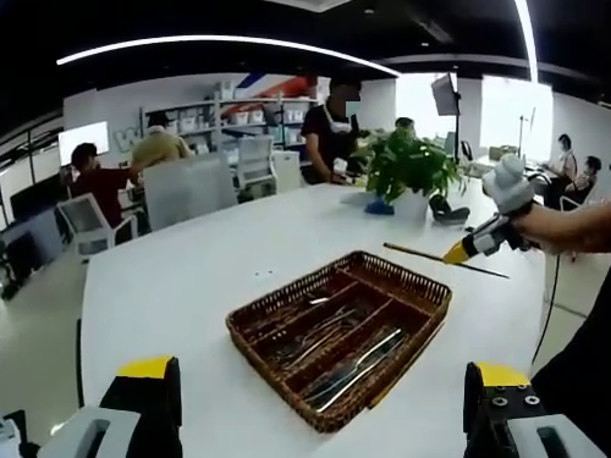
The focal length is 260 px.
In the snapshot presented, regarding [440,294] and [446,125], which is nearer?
[440,294]

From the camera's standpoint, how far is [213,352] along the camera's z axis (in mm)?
367

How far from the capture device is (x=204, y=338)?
1.284 feet

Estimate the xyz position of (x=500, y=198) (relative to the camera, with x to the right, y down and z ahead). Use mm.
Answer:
(266, -44, 278)

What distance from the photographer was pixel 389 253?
649 mm

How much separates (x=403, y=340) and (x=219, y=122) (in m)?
4.512

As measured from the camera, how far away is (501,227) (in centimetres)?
28.3

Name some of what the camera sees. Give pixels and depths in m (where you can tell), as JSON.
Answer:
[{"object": "slim orange-brown stick", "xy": [433, 257]}, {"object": "white counter", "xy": [202, 276], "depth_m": 0.566}, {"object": "wicker tray", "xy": [340, 332]}]

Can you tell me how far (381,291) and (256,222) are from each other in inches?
21.17

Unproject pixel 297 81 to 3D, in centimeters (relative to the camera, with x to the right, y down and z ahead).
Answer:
(-21.8, -312.9, 481.3)

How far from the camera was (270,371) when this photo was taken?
30.0cm

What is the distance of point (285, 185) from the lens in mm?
3085

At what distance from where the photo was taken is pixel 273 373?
0.978ft

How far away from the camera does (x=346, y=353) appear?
363 millimetres

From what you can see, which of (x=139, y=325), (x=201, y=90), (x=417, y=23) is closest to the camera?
(x=139, y=325)

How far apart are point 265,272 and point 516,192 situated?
51.7cm

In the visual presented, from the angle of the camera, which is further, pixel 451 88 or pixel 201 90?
pixel 201 90

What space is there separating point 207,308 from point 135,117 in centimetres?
462.9
